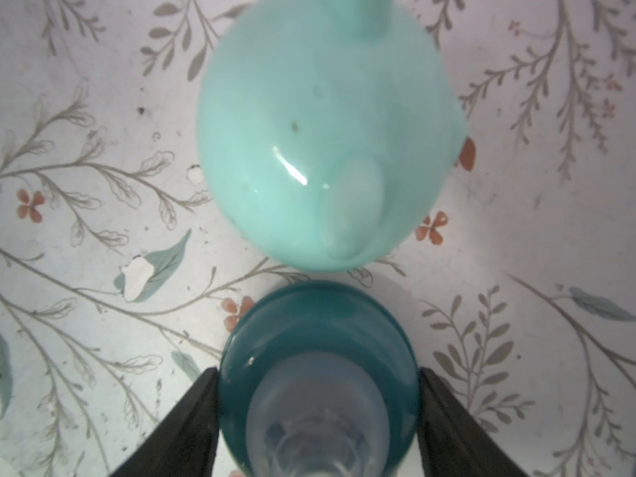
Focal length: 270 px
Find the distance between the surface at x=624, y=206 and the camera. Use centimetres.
Estimated at 9.1 cm.
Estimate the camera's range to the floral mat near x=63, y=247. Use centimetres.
Roughly 10.0 cm from the viewpoint.
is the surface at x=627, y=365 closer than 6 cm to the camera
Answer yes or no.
No
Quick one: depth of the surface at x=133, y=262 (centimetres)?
I'd estimate 10.0 cm.
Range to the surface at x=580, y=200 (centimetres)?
It's roughly 9.2 cm from the lens.
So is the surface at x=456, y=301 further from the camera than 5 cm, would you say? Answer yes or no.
Yes
